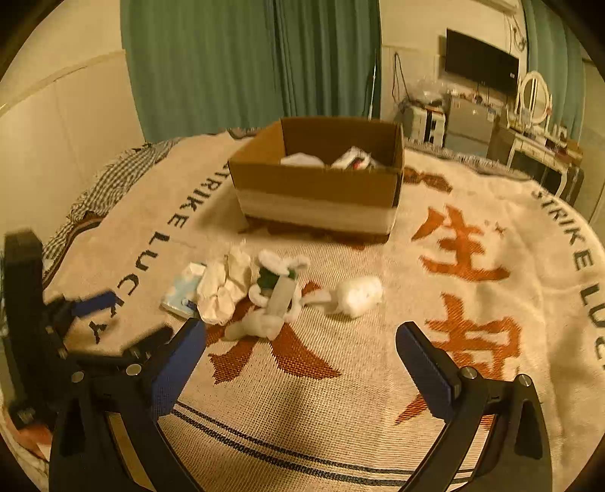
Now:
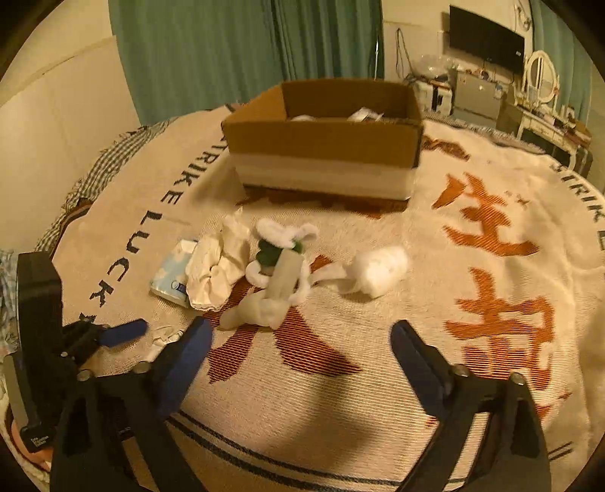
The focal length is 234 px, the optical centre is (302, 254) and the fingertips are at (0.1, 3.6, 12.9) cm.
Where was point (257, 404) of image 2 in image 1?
[256, 400]
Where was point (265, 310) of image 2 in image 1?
[264, 324]
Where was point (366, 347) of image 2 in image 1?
[345, 357]
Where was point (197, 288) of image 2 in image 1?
[206, 306]
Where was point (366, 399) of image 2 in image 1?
[344, 397]
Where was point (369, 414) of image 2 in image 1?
[348, 410]
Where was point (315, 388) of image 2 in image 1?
[304, 387]
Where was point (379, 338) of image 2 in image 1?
[356, 350]
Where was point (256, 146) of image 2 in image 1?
[258, 185]
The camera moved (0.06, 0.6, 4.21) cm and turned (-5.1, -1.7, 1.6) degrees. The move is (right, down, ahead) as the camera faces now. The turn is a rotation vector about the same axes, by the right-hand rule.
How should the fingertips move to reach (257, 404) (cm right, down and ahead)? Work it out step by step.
Match in image 1: (256, 400)
Lens distortion: too large to triangulate
Estimated depth ≈ 12.9 cm
Right of the camera ≈ -3.0 cm
Down from the camera ≈ 9.9 cm
Offset = (right, down, depth) - fingertips = (-3.0, 9.9, 12.9) - (0.1, 3.6, 12.9) = (-3.1, 6.3, 0.0) cm
Would the fingertips close on that exact spot? no
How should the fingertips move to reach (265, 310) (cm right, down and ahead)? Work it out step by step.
Match in image 1: (264, 324)
Lens distortion: small
Without the rotation = (264, 324) rotated by (5.1, 1.7, -1.6) degrees = (273, 302)
Disparity in x = 273 - 265 = 8 px, too small to triangulate
Estimated depth ≈ 15.8 cm
Right of the camera ≈ -2.6 cm
Down from the camera ≈ 3.9 cm
Offset = (right, down, depth) - fingertips = (-2.6, 3.9, 15.8) - (0.1, 3.6, 12.9) = (-2.7, 0.3, 2.9) cm
Would the fingertips close on that exact spot? no
